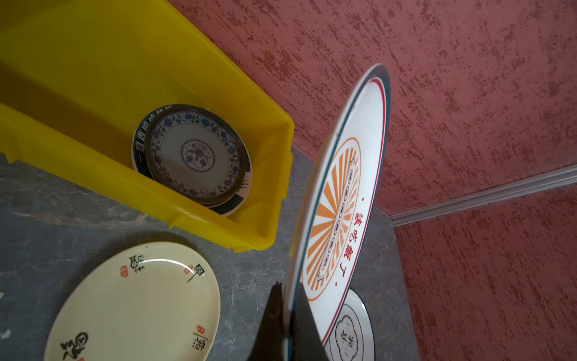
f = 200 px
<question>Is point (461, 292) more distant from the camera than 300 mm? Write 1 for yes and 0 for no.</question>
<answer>1</answer>
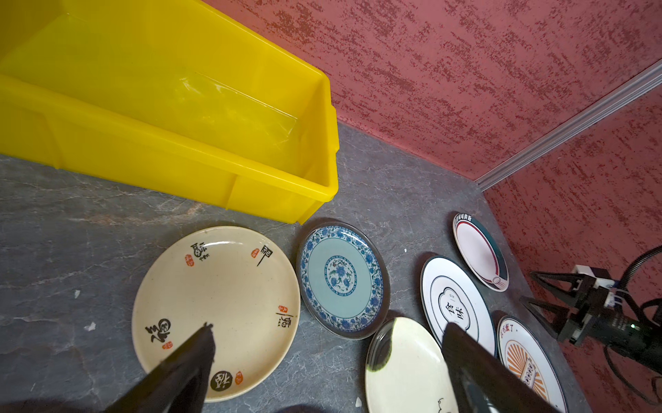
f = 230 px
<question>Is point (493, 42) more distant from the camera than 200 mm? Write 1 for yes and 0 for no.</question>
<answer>1</answer>
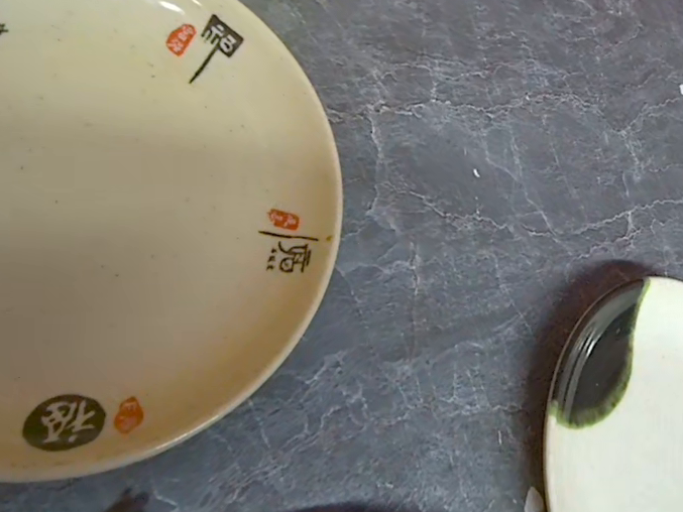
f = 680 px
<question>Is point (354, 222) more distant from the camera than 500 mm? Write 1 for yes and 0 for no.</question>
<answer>0</answer>
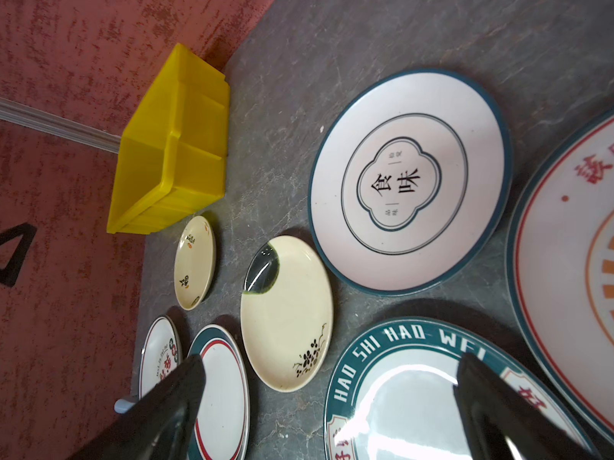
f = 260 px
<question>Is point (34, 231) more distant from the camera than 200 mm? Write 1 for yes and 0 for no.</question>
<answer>1</answer>
